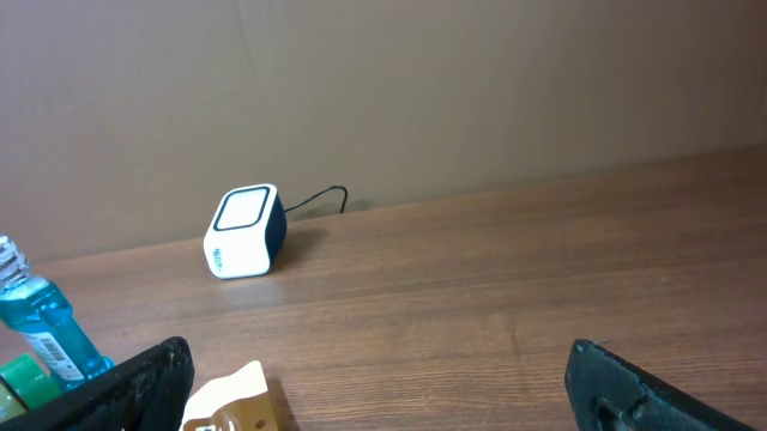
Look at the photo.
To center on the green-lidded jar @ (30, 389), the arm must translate left.
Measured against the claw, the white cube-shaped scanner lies left.
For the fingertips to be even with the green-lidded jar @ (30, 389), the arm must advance 0.161 m.
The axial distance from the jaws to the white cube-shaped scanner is 0.368 m.
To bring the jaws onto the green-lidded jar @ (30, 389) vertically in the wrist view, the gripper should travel 0.199 m down.
